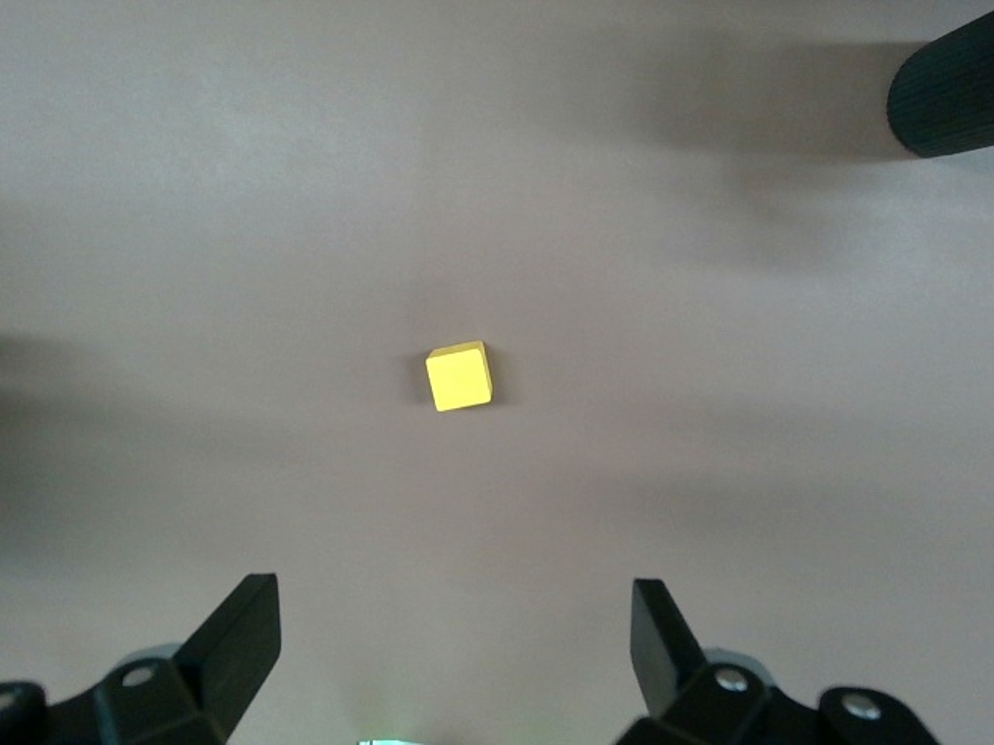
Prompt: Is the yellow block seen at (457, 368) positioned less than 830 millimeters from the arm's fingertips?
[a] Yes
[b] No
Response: [a]

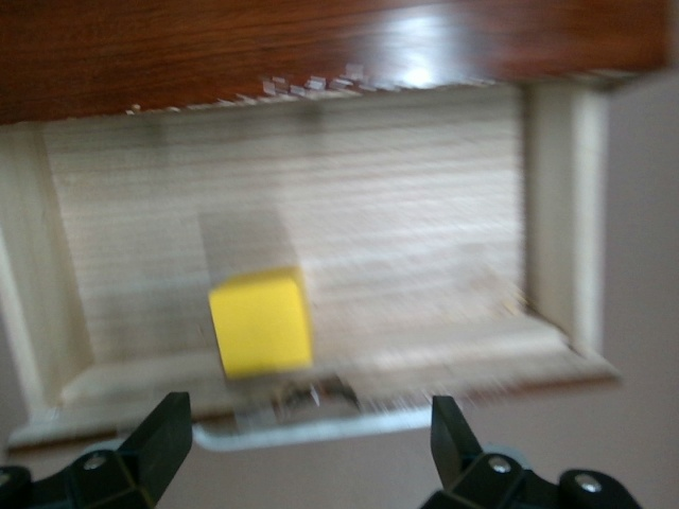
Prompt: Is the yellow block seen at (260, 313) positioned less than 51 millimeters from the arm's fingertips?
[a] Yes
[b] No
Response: [b]

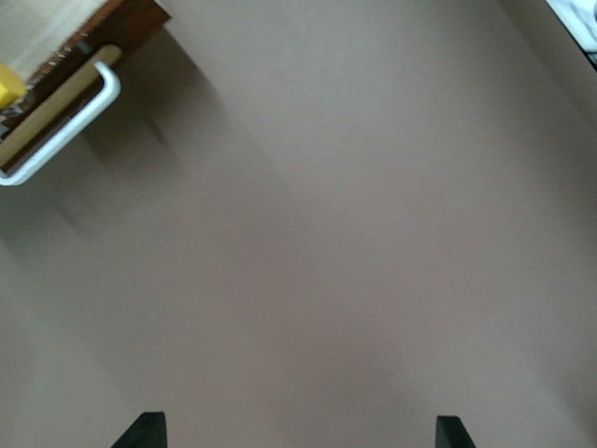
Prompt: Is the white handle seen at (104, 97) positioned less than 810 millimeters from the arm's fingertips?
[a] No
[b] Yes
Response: [b]

